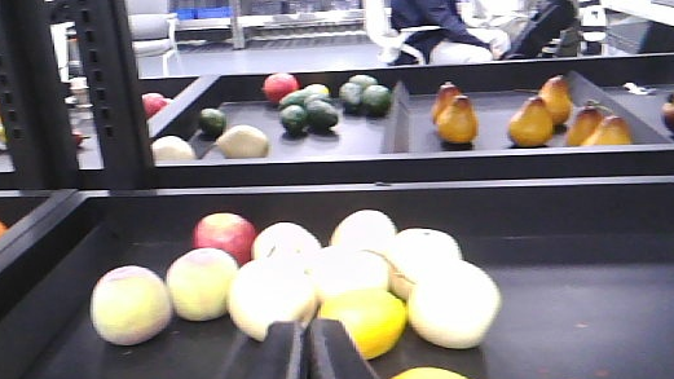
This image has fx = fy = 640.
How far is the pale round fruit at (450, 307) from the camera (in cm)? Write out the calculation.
Physical span ~ 8.1 cm
Opposite edges: (433, 343), (473, 264)
Apparent span = sqrt((473 - 433)**2 + (343 - 264)**2) = 89 px
Distance = focal length * physical span / apparent span = 640 * 8.1 / 89 = 58.2 cm
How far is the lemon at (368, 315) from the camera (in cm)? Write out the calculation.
Physical span ~ 6.6 cm
Opposite edges: (344, 292), (396, 342)
Apparent span = sqrt((396 - 344)**2 + (342 - 292)**2) = 72 px
Distance = focal length * physical span / apparent span = 640 * 6.6 / 72 = 58.7 cm
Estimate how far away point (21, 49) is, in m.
0.855
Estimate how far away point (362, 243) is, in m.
0.687
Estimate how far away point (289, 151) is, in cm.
120.2
